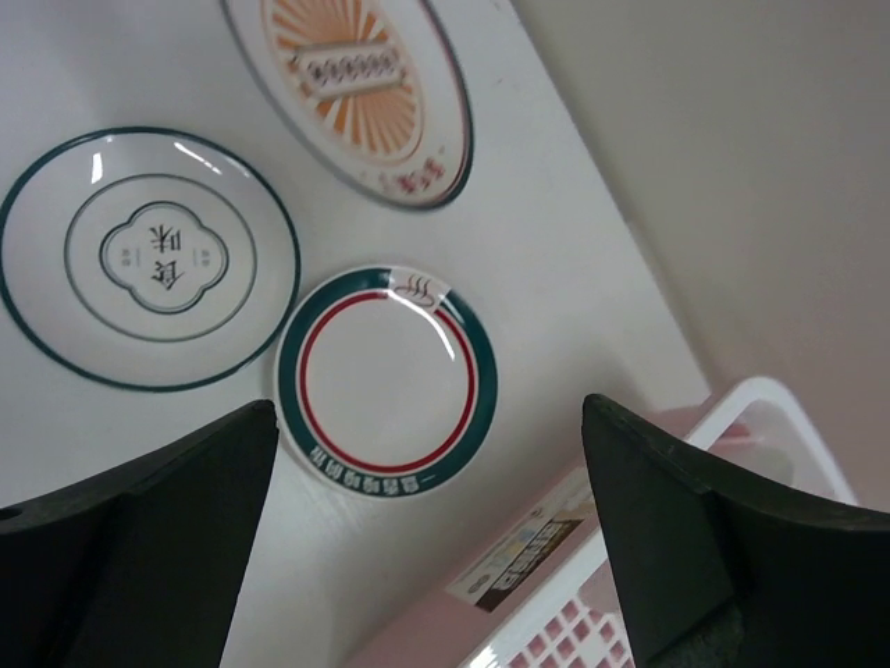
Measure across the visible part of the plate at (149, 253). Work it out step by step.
True size ≈ 17.9 cm
Edges: (149, 128), (149, 388)
Apparent size = 388 − 128 = 260 px
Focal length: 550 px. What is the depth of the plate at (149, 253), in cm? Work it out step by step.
Distance from the camera = focal length × true size ÷ apparent size = 550 × 17.9 ÷ 260 = 37.9 cm
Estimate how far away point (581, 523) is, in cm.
34.1
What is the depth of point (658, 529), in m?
0.094
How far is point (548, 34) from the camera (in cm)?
54.3
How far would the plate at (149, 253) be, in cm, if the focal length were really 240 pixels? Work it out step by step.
Distance from the camera = focal length × true size ÷ apparent size = 240 × 17.9 ÷ 260 = 16.5 cm
